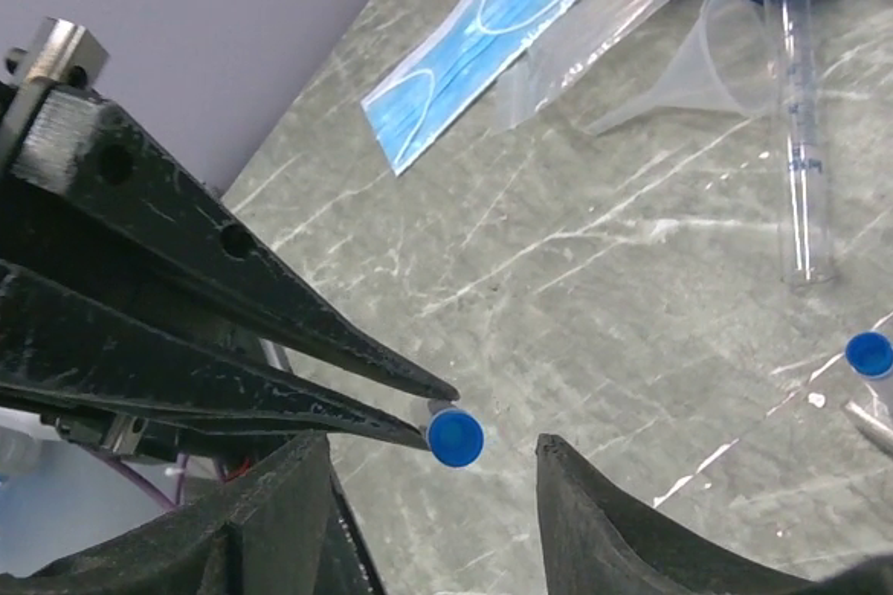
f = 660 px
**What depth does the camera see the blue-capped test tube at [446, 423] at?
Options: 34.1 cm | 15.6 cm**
15.6 cm

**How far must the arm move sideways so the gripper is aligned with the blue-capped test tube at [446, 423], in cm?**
right 0.3 cm

